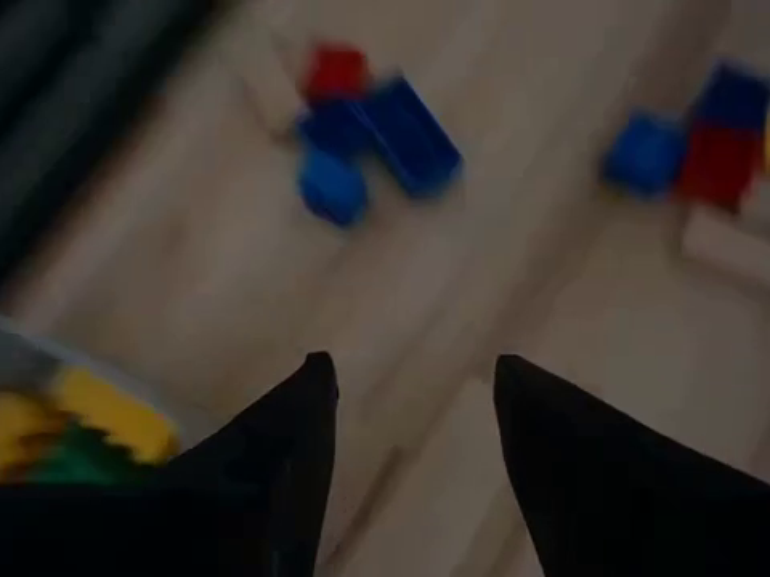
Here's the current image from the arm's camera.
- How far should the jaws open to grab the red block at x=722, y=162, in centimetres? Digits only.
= 3.4
